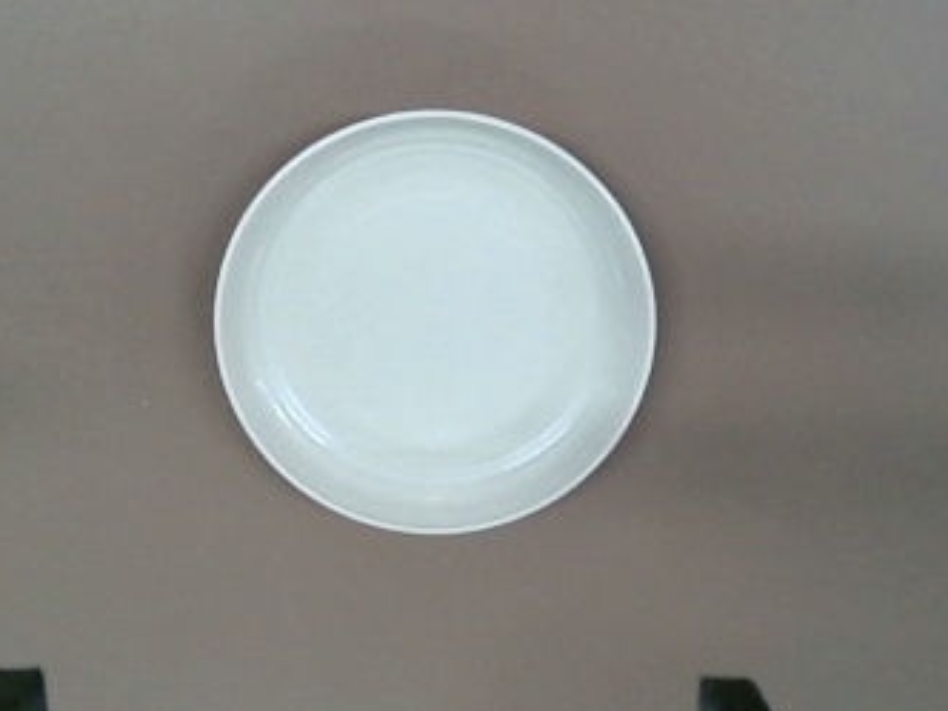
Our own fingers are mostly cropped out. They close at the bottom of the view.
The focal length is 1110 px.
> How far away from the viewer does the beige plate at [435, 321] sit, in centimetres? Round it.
52 centimetres.
